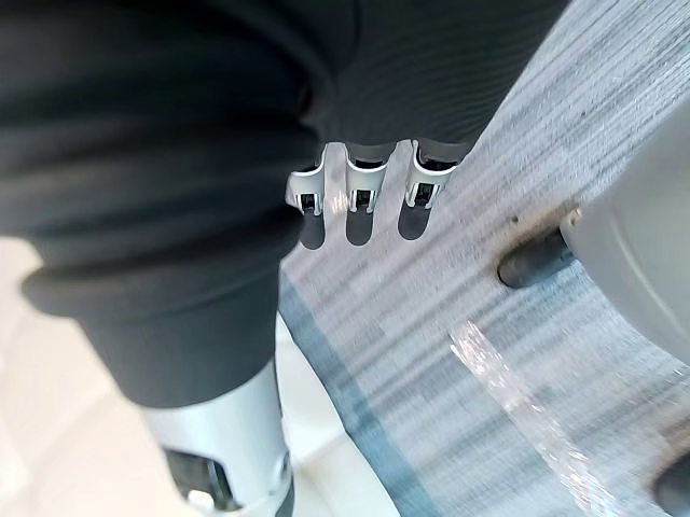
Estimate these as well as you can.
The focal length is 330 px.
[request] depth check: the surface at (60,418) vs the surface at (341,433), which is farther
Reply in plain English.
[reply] The surface at (341,433) is the more distant one.
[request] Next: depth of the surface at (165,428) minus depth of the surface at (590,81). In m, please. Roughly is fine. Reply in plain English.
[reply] Around -0.44 meters, I think.
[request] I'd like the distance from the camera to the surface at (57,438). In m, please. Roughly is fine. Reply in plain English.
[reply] It's roughly 0.42 meters from the lens.
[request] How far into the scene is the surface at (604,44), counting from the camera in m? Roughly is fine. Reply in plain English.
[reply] It's roughly 0.50 meters from the lens.
